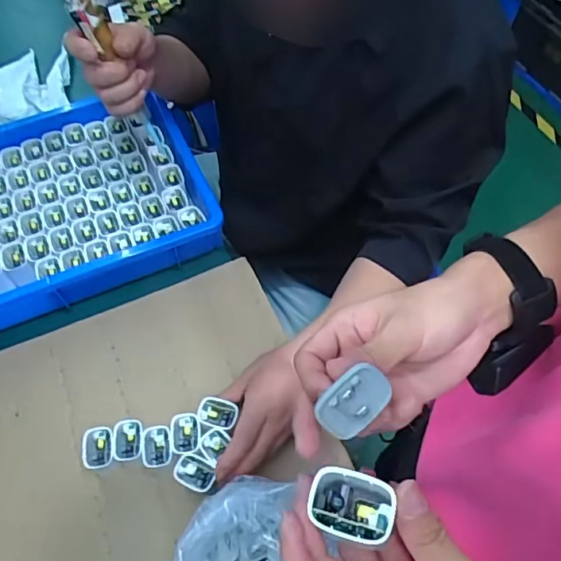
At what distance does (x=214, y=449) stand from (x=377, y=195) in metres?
0.350

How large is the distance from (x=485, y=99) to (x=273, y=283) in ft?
1.602

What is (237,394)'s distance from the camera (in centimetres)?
58.5

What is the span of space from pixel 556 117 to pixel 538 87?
16.9 cm

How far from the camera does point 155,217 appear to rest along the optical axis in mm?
707

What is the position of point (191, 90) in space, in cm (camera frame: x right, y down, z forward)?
(-12.8, -27.3, 76.4)

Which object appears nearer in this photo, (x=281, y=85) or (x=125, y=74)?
(x=125, y=74)

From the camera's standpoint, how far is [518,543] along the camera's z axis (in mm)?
375

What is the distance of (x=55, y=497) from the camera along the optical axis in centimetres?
55.8

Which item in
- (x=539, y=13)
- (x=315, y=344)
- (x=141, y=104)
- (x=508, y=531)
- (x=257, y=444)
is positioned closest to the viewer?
(x=315, y=344)

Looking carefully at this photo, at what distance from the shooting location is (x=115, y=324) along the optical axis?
0.670 metres

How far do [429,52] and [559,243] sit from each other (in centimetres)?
30.2

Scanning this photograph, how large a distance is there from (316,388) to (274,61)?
442mm

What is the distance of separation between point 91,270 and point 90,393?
0.482ft

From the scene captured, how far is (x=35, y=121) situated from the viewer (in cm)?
77.7

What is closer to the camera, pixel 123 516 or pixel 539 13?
pixel 123 516

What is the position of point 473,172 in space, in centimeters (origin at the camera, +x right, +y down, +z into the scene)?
(22.3, -12.6, 61.6)

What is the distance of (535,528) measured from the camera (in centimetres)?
35.8

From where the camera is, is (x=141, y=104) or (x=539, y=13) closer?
(x=141, y=104)

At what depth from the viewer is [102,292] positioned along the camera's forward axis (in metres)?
0.698

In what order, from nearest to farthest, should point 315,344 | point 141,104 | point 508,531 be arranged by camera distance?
point 315,344
point 508,531
point 141,104

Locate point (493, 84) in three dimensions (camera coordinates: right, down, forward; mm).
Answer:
(239, -220, 599)

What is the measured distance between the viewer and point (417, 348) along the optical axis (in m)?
0.301
